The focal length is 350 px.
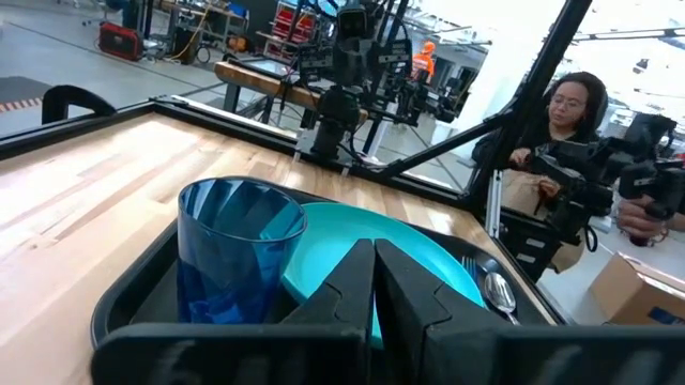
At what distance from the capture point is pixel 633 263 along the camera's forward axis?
8.864ft

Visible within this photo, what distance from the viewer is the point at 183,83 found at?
14.872 ft

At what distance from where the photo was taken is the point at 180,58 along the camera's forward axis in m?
5.293

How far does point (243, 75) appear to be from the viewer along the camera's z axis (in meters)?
1.702

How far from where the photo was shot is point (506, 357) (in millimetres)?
37

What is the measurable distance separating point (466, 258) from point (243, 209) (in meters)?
0.393

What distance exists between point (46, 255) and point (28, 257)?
12mm

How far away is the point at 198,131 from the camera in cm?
71.3

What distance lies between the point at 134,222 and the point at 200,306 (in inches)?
7.86

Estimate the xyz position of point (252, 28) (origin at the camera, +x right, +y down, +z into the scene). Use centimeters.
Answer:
(-130.5, -235.8, 485.2)

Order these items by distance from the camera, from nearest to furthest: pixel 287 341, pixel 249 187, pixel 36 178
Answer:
pixel 287 341, pixel 249 187, pixel 36 178

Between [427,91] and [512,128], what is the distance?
1149 millimetres

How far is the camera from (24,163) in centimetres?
41.4

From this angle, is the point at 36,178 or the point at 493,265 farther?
the point at 493,265

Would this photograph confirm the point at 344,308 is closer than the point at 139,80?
Yes

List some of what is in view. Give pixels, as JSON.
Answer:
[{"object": "person", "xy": [562, 118]}]

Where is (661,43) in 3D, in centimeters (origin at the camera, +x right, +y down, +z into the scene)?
(388.0, -186.4, 420.1)

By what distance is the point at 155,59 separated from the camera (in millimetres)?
5113
